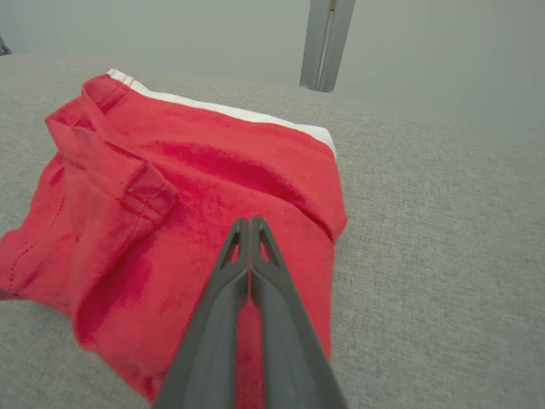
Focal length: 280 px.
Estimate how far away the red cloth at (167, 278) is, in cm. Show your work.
Physical span ≈ 14.1 cm
Opposite edges: (123, 377), (240, 119)
Span in the image = √((240 - 123)² + (377 - 119)²) = 283 px
Distance = focal length × physical span / span in the image = 280 × 14.1 / 283 = 14.0 cm
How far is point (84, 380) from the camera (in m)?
0.123
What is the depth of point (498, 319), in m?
0.134
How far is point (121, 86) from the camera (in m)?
0.178
